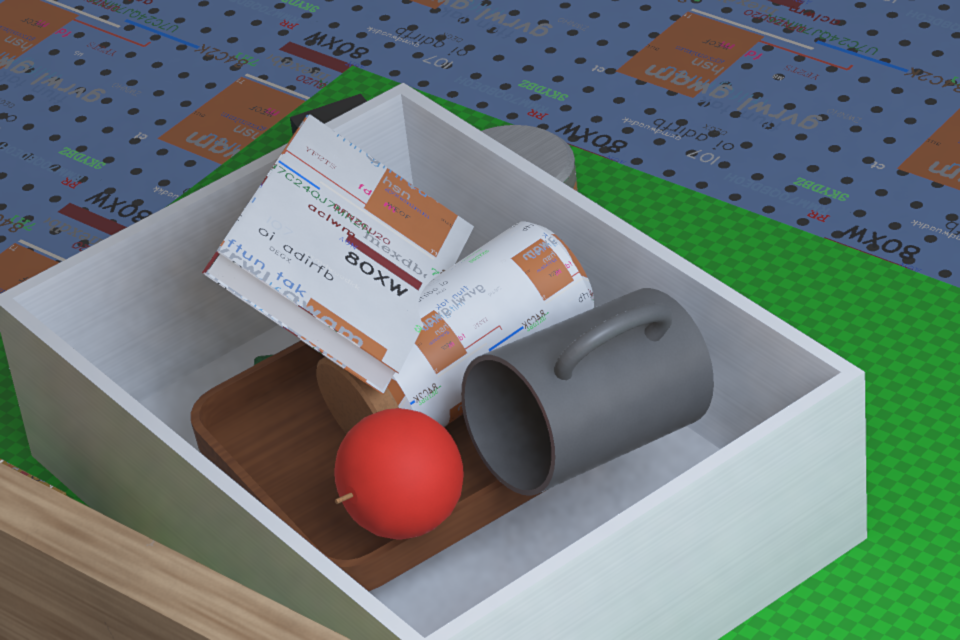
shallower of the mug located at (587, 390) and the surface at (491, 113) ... the mug located at (587, 390)
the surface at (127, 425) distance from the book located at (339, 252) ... 0.15 metres
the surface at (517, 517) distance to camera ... 1.63 metres
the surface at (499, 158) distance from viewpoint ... 1.71 metres
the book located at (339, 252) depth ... 1.60 metres
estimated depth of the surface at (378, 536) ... 1.58 metres
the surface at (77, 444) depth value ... 1.64 metres
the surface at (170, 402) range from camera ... 1.74 metres
